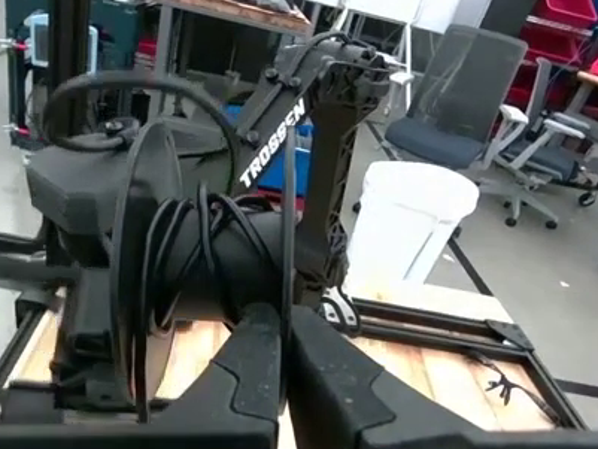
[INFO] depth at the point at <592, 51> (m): 4.04
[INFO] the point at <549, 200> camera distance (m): 4.22
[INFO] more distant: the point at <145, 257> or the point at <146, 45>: point at <146, 45>
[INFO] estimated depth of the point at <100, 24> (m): 2.18
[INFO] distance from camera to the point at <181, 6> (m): 2.17
